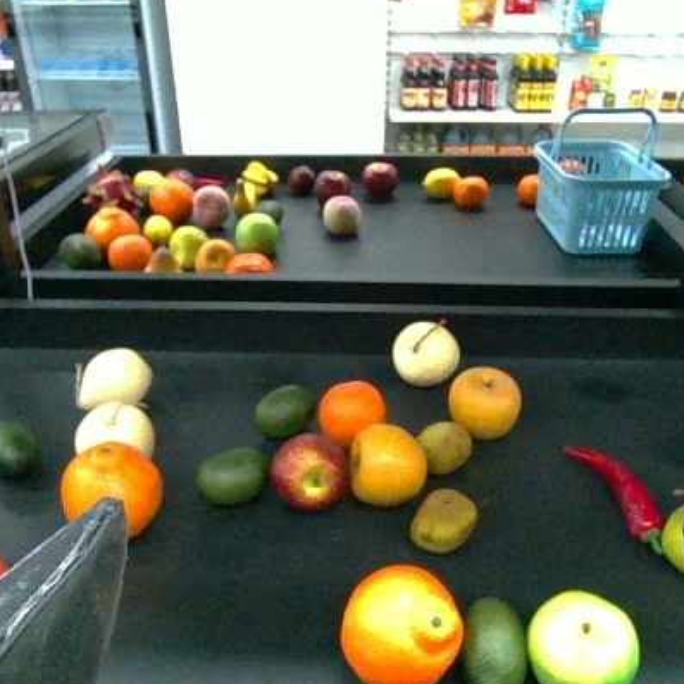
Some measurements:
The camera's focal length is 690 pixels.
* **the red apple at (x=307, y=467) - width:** 7.9 centimetres
